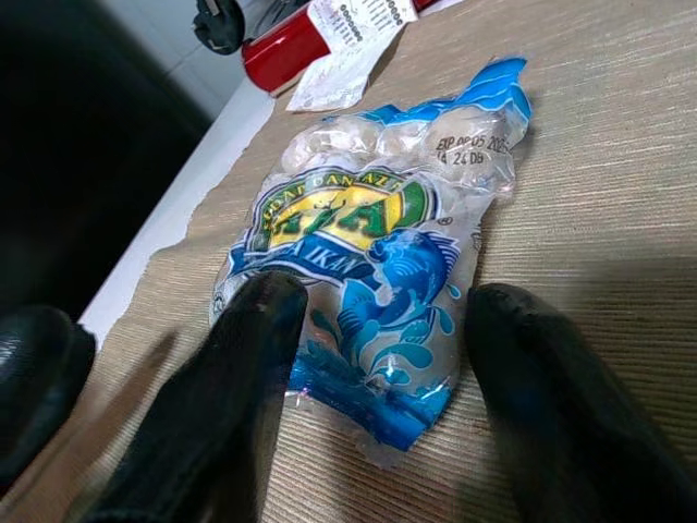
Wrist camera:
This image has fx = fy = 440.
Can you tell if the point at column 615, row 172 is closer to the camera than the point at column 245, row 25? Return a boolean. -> True
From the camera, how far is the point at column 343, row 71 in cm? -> 28.7 cm.
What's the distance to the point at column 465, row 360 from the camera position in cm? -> 10.9 cm.
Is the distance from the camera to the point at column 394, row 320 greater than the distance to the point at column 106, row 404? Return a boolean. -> False
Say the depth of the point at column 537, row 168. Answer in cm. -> 13.4 cm.
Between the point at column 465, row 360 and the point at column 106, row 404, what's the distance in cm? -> 16.5 cm.
